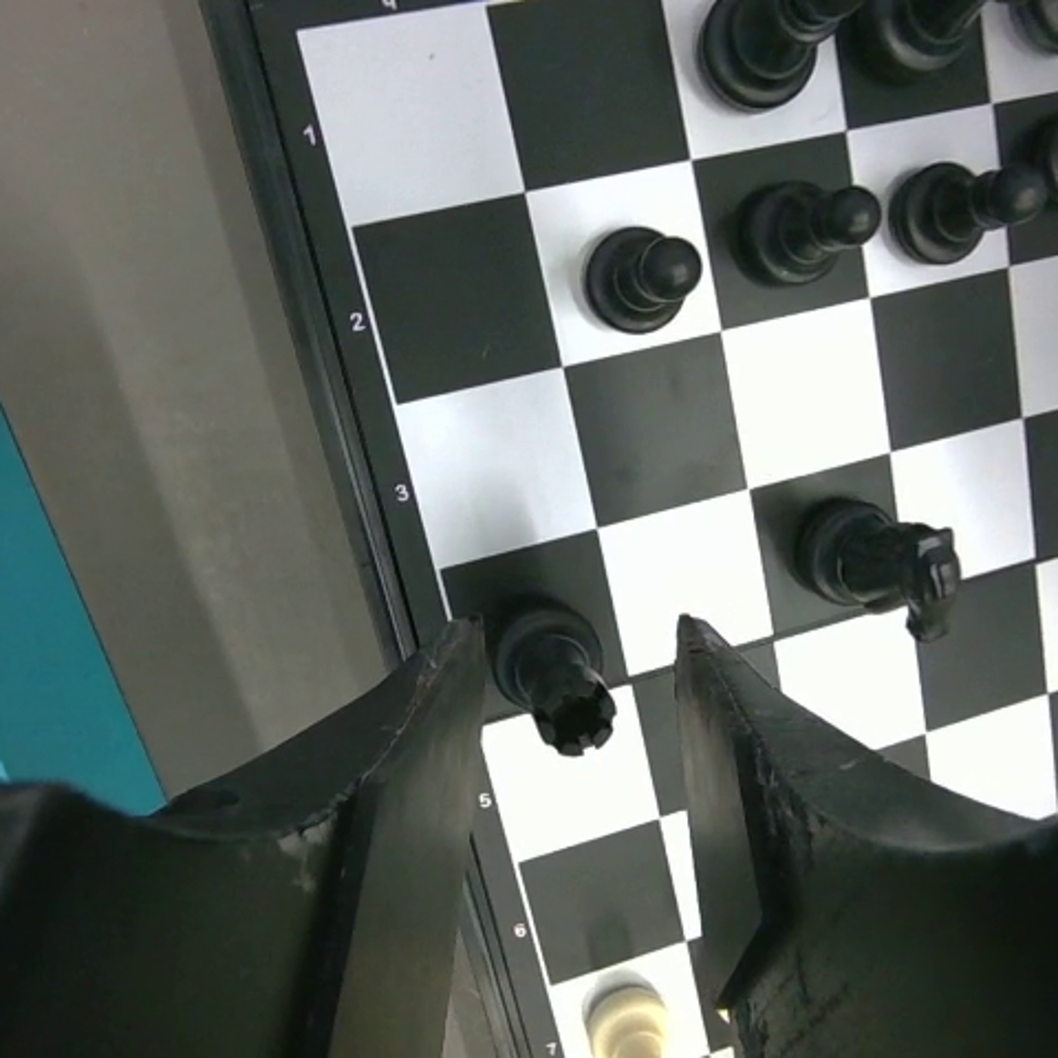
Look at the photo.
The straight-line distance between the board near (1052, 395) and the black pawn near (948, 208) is 0.057 meters.
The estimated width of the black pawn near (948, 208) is 0.018 meters.
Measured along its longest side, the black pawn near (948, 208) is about 0.030 meters.
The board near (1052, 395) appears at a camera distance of 0.204 meters.
